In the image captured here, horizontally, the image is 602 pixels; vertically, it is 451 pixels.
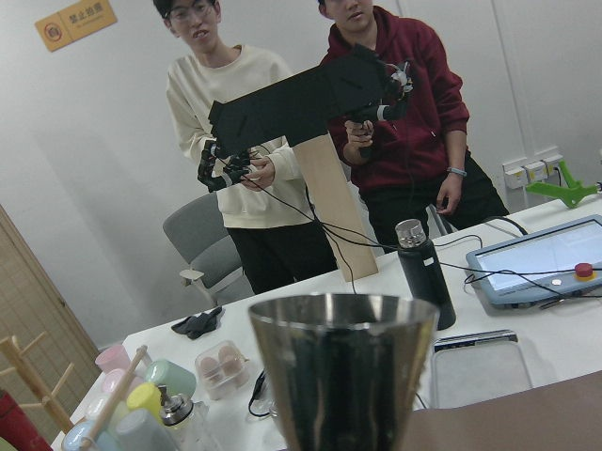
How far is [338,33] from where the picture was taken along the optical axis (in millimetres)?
1611

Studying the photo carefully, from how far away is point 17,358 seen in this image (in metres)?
0.878

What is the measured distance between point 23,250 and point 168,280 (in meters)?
1.004

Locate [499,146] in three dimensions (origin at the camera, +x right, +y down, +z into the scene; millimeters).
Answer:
(1061, -439, 2338)

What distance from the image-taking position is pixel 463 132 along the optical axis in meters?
1.544

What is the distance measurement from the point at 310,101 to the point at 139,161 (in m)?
1.653

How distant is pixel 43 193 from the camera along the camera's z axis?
8.049 ft

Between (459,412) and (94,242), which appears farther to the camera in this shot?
(94,242)

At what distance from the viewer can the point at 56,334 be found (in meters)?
1.766

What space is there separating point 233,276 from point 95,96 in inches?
46.69

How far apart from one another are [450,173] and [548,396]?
109.6cm

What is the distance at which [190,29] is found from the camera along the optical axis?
1.346 meters

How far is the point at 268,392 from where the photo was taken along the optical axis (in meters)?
0.870

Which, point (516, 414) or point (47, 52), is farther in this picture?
point (47, 52)

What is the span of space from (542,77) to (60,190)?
8.647 ft

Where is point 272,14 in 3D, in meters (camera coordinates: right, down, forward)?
(-0.146, -1.067, 2.183)

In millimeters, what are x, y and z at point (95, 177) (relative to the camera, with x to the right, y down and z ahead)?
(-1143, -283, 2426)

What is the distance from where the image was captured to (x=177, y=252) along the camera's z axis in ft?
8.506

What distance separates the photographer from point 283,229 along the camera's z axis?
5.579 feet

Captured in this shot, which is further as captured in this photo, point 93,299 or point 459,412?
point 93,299

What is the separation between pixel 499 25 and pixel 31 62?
2338mm

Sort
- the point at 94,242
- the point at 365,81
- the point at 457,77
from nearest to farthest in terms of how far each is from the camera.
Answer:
1. the point at 365,81
2. the point at 457,77
3. the point at 94,242

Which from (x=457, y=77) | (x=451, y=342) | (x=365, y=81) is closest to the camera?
(x=451, y=342)
